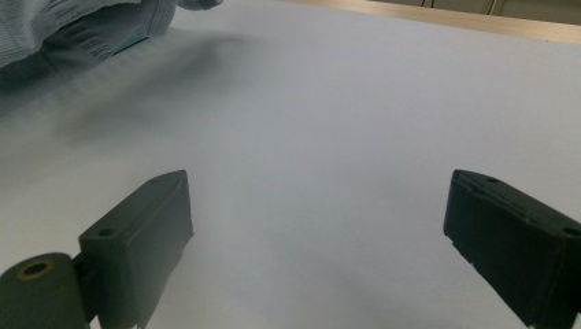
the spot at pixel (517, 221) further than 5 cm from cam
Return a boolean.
True
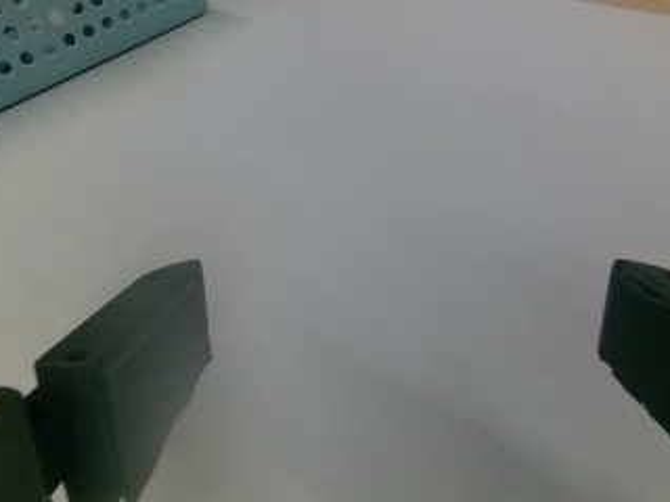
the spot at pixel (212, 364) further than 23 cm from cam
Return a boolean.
False
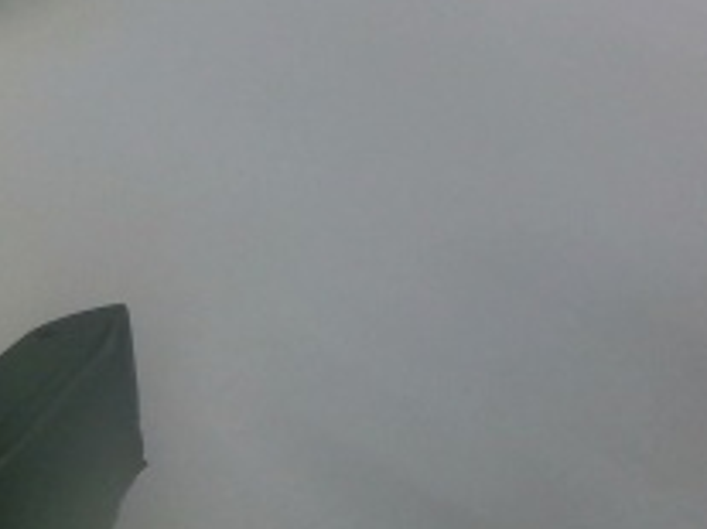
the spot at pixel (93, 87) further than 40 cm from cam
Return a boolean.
False
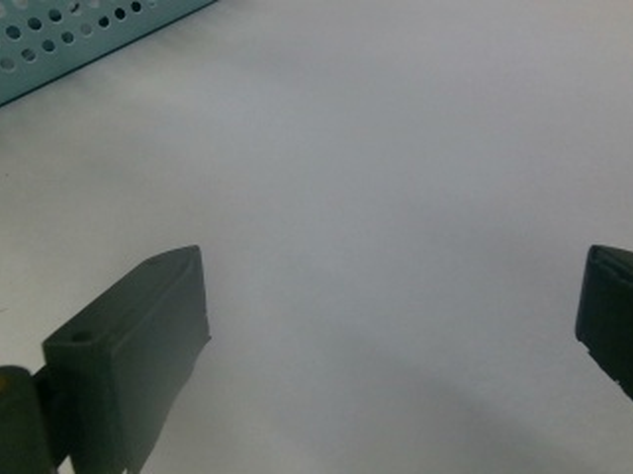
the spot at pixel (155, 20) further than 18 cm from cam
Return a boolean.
True
